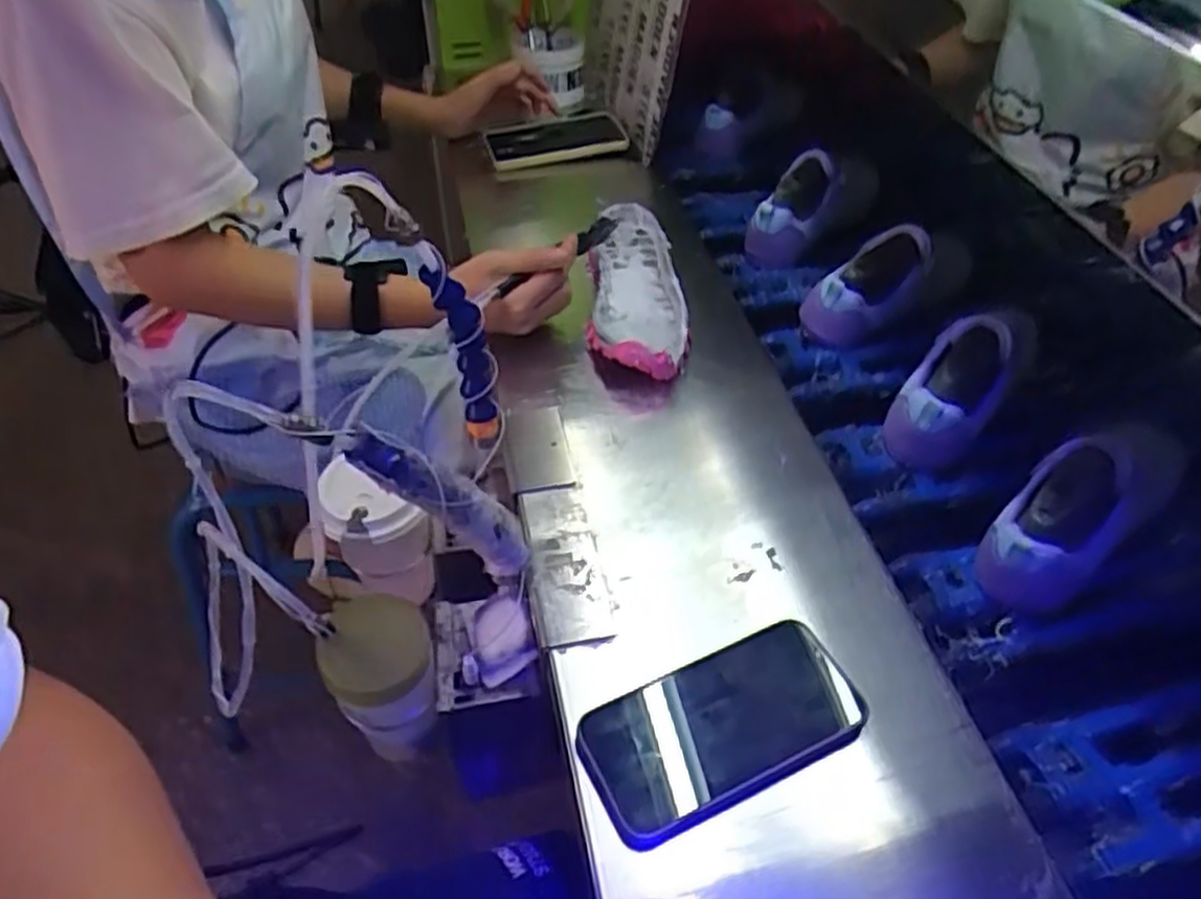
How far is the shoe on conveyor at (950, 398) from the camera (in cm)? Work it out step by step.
Edge pixels: (1016, 309), (900, 463)
True size parallel to the image plane ≈ 16.0 cm
Size in the image = √((1016 − 900)² + (463 − 309)²) = 193 px
Focal length ≈ 820 px
Depth = focal length × true size ÷ size in the image = 820 × 16.0 ÷ 193 = 68.0 cm
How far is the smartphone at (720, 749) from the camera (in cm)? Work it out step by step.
Edge pixels: (596, 792), (837, 666)
True size parallel to the image plane ≈ 15.9 cm
Size in the image = √((837 − 596)² + (792 − 666)²) = 272 px
Depth = focal length × true size ÷ size in the image = 820 × 15.9 ÷ 272 = 47.9 cm
